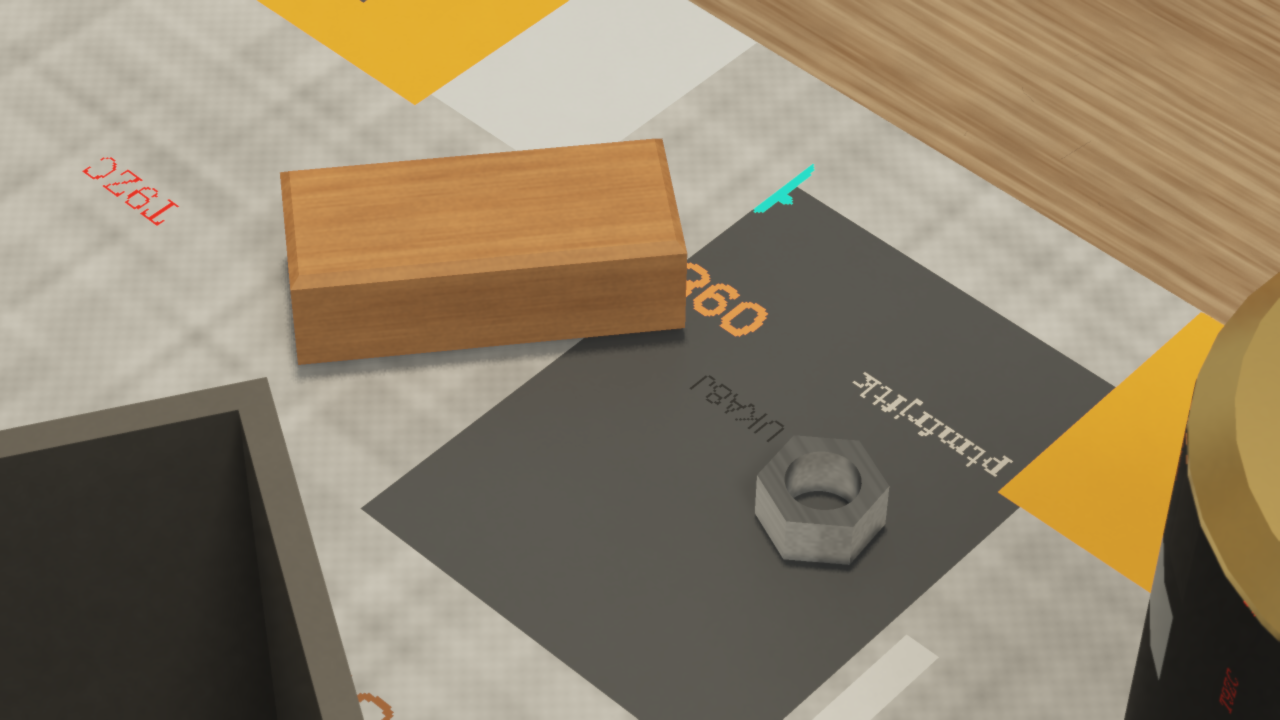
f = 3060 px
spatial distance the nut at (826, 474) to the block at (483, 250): 5.9 cm
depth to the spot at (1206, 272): 179.3 cm
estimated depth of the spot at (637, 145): 45.9 cm
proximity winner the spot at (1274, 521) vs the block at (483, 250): The spot at (1274, 521)
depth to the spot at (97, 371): 45.2 cm
